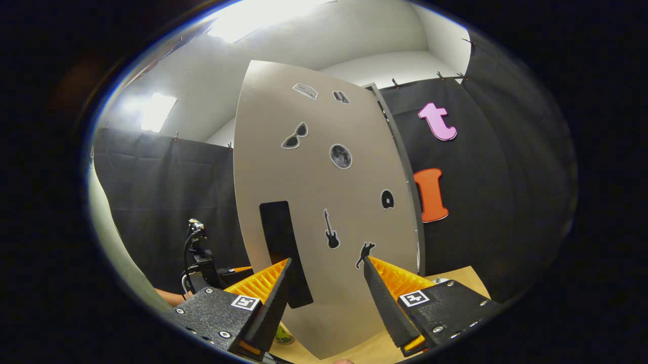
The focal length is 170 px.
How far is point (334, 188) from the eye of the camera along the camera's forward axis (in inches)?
8.86

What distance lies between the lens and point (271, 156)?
0.590 feet

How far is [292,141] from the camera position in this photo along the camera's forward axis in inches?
7.94

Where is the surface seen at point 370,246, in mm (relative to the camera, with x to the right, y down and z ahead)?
(75, 113, 241)

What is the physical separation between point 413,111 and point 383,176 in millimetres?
670

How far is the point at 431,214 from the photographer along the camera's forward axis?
626 millimetres

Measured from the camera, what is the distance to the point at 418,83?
654 mm

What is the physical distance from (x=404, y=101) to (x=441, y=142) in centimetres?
32.1

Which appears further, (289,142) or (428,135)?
(428,135)

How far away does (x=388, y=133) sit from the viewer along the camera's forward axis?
1.166ft

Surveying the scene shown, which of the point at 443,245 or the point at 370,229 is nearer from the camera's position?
the point at 370,229

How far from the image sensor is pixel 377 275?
104mm

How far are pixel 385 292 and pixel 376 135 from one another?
32.5 cm

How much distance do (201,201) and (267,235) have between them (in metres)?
0.971

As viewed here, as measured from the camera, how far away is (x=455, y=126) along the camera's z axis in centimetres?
57.4

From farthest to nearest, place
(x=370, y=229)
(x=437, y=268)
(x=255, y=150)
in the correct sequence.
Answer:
(x=437, y=268) → (x=370, y=229) → (x=255, y=150)

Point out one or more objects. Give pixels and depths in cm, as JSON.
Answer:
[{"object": "pale sticker-covered cabinet door", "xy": [324, 201], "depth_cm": 21.0}]

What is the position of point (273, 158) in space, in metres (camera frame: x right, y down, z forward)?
(-0.061, -0.036, 0.180)
